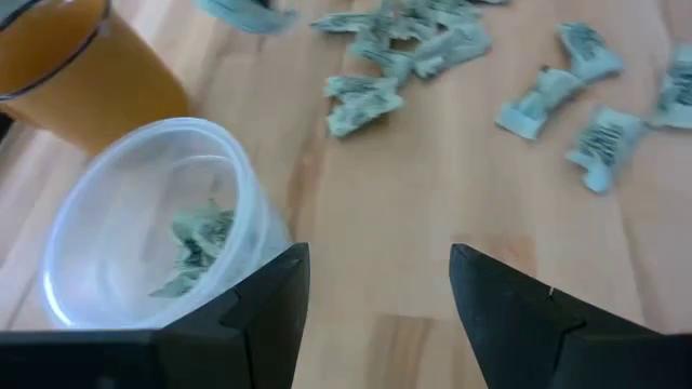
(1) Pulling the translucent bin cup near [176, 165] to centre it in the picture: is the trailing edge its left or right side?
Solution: left
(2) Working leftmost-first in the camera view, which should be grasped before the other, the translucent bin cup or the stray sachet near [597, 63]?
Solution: the translucent bin cup
